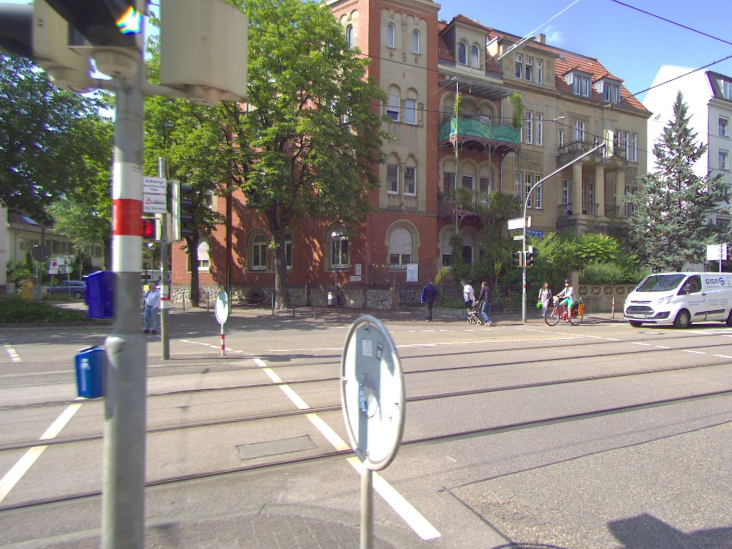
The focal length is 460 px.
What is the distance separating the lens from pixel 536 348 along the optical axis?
9.58 meters

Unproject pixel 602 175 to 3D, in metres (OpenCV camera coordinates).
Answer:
(17.03, -6.84, 31.96)

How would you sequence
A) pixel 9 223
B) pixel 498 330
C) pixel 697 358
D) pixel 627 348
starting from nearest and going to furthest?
1. pixel 697 358
2. pixel 627 348
3. pixel 498 330
4. pixel 9 223

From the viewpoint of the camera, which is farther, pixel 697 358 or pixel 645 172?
pixel 645 172

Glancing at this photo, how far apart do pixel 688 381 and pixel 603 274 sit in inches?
755

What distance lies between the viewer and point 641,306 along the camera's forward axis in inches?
606

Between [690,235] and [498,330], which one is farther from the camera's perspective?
[690,235]

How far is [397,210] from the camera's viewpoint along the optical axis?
83.7 feet

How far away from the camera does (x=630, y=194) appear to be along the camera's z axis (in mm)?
28332

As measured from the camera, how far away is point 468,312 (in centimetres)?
1868

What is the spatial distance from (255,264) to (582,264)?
19.6m

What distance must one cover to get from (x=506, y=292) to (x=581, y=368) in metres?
19.2

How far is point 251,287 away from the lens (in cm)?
2961

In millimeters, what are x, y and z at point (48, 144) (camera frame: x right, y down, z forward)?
(-10961, -4316, 16646)

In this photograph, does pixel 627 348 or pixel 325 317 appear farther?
pixel 325 317

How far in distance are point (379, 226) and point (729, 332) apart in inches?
649

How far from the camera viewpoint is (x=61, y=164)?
55.8 feet

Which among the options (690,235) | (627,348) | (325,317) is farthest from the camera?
(690,235)

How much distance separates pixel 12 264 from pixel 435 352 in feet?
186

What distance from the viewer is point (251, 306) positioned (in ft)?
79.4

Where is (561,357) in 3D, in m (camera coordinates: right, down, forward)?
(3.72, 1.52, 8.48)

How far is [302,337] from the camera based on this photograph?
1225 cm

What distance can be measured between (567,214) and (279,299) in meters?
18.8
